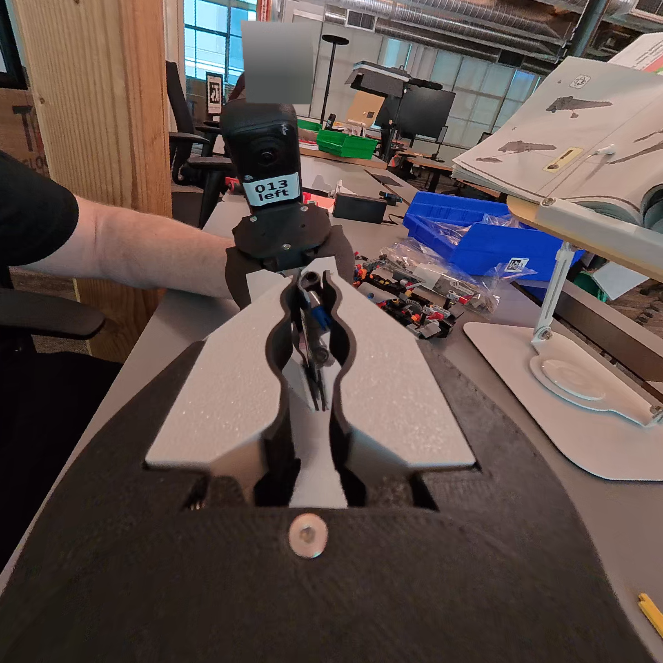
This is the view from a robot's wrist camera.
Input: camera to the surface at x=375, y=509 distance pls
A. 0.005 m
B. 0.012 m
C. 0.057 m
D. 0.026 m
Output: C
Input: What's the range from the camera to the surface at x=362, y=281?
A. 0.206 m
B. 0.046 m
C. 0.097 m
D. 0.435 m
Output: D
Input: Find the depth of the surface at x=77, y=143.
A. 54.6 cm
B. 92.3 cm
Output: A
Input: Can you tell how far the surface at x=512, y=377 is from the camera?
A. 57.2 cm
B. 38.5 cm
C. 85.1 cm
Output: B
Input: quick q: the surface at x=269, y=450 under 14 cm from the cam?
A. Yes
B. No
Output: A
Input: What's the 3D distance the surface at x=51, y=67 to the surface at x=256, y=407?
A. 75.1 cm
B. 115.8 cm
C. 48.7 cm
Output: A
